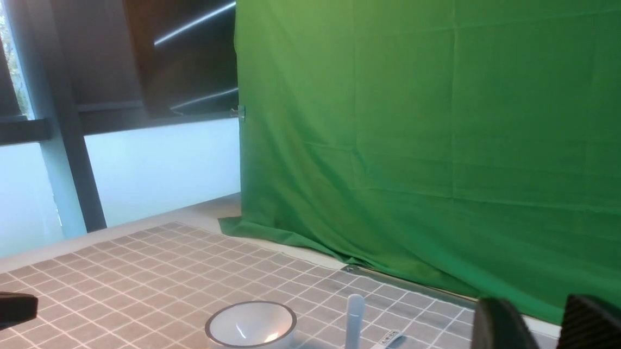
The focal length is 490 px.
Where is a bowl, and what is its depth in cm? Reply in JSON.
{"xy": [250, 329], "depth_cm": 66.0}
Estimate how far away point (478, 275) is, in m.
0.791
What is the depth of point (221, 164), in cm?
218.3
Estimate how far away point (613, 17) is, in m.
0.631
